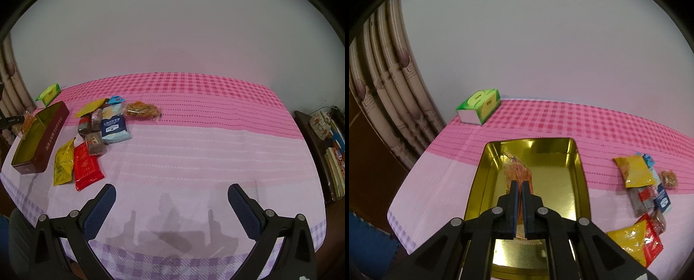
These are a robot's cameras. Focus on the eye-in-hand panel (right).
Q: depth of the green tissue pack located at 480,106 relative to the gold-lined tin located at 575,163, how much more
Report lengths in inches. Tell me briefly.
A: About 5.7 inches further away.
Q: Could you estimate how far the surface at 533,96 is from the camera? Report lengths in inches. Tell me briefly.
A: The surface at 533,96 sits about 17.8 inches away.
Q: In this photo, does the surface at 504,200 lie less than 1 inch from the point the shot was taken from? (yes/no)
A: no
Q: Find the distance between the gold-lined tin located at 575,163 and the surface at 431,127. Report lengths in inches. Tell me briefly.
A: ~34.2 inches
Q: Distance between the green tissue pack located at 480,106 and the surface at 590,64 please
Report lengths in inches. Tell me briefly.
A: roughly 14.1 inches
